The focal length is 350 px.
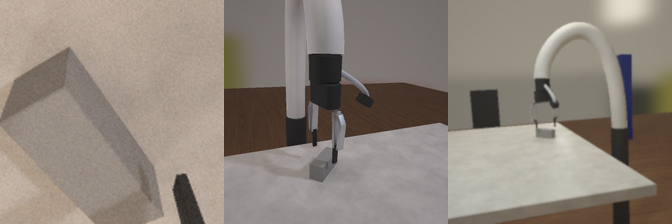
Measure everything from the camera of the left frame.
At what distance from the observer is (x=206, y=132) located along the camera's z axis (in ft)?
0.67

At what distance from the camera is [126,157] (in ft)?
0.55

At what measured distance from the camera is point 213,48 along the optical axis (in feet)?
0.57

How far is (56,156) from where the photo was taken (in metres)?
0.15

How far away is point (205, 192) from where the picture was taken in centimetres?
23.4

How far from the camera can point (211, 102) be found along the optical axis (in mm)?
192

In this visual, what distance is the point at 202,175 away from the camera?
0.22 metres

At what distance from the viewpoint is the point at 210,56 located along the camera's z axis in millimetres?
176
